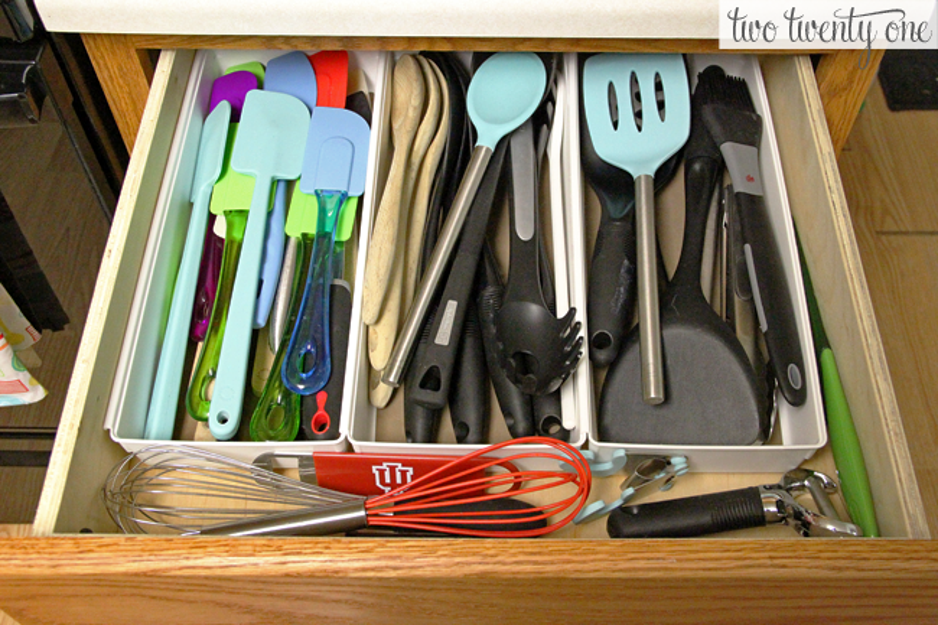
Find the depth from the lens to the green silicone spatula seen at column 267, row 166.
0.709m

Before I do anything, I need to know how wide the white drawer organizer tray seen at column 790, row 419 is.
0.136m

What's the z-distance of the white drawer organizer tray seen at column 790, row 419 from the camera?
0.655m

